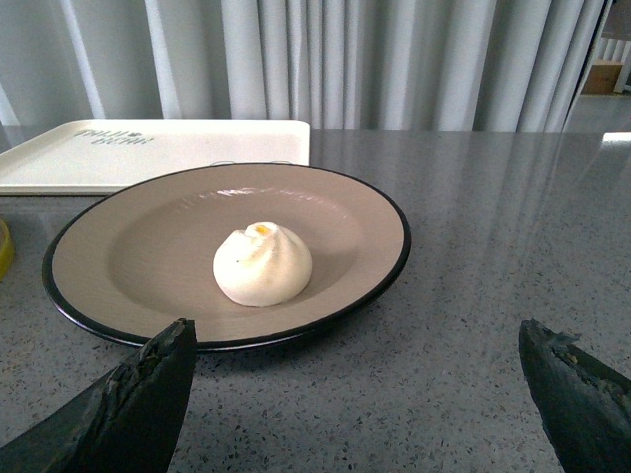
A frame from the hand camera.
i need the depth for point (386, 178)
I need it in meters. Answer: 0.470 metres
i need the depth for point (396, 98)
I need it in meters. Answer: 0.652 metres
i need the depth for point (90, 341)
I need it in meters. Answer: 0.233 metres
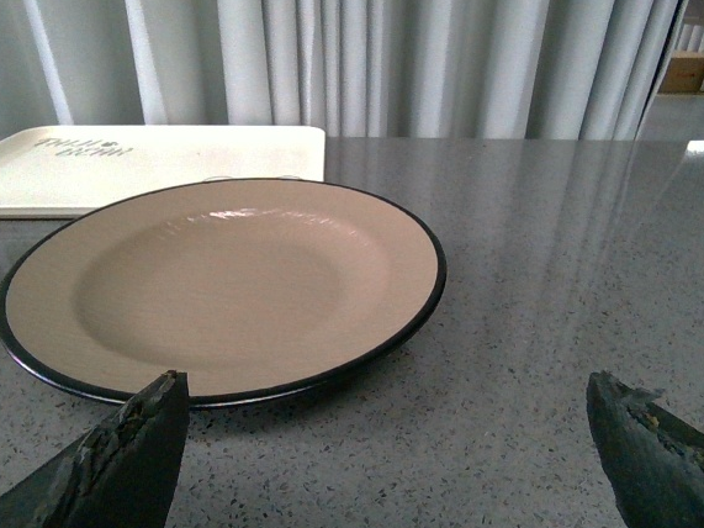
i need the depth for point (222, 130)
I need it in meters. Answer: 0.634 metres
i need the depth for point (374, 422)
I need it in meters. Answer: 0.222 metres
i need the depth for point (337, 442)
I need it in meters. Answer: 0.212 metres
